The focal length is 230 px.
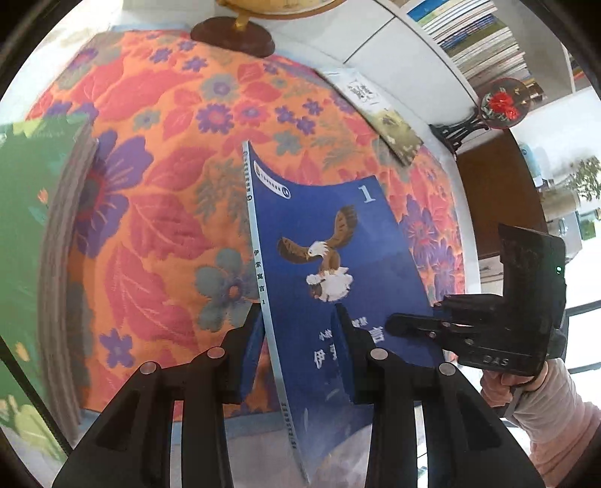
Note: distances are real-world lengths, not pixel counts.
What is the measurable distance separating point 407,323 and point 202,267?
0.163 metres

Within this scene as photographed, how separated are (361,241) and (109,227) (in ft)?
0.675

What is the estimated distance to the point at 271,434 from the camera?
154mm

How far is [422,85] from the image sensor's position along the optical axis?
391 millimetres

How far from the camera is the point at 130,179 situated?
0.139 m

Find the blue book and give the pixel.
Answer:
[331, 262]

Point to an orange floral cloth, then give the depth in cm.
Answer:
(157,169), 15.2 cm

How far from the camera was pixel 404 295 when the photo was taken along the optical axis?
0.185 m

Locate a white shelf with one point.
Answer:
(543, 39)

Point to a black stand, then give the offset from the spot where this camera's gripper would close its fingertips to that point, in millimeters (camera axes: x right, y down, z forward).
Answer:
[464, 130], offset (498, -397, 357)

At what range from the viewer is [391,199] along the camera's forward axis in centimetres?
29.6

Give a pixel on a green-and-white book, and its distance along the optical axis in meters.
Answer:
(379, 116), 0.343 meters

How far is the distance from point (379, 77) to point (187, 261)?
1.800 ft

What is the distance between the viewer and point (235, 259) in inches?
6.84

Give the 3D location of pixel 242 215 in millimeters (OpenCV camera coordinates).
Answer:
(-45, -29, 184)

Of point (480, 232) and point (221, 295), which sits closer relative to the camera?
point (221, 295)

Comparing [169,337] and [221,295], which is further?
[221,295]

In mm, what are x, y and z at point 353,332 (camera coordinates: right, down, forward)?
(24, 35, 94)

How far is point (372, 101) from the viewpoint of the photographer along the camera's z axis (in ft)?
1.170

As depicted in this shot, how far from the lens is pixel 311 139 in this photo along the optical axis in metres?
0.244

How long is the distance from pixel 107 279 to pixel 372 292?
0.672ft

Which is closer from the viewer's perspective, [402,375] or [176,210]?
[402,375]

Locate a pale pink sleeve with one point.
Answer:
(541, 409)
